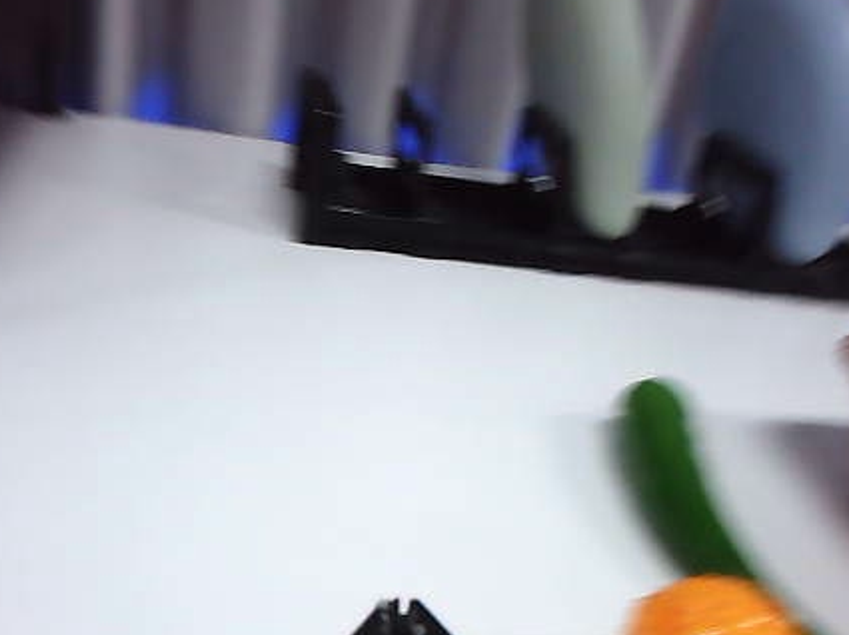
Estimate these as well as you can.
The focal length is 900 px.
Q1. Would nudging the cucumber a little to the left in the camera's view make the gap between the cucumber and the gripper larger or smaller?
A. smaller B. larger
A1. A. smaller

Q2. Is the cucumber closer to the image's left edge than to its right edge?
A. yes B. no
A2. B. no

